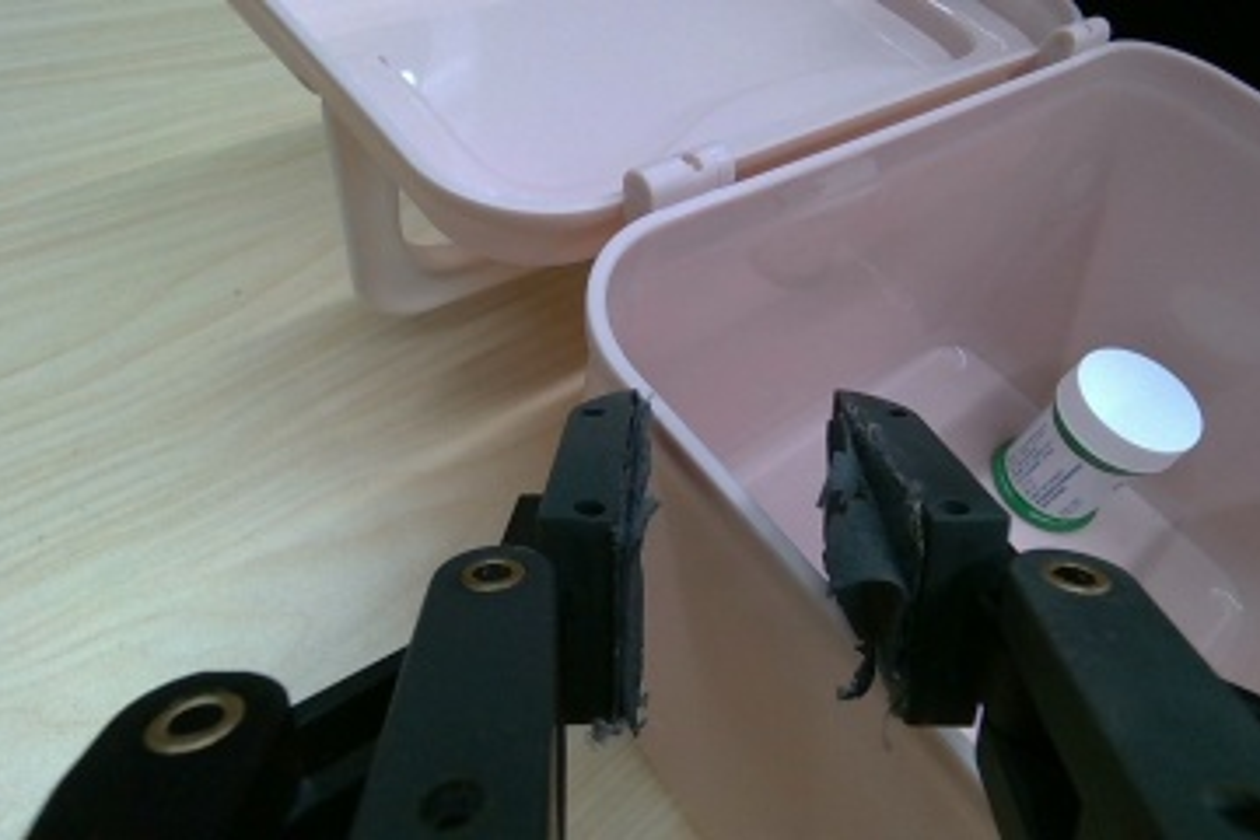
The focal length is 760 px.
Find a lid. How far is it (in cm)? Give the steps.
Location: (1128, 407)
Endpoints: (1082, 364), (1173, 456)
Apparent size = √((1173 − 1082)² + (456 − 364)²) = 129 px
Physical size ≈ 3.7 cm
Depth = focal length × physical size / apparent size = 760 × 3.7 / 129 = 21.8 cm
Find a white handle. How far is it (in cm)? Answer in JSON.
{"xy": [411, 278], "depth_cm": 21.6}
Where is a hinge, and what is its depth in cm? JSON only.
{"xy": [684, 176], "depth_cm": 11.9}
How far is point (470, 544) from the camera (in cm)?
22.3
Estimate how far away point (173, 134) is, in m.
0.299
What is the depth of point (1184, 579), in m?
0.263
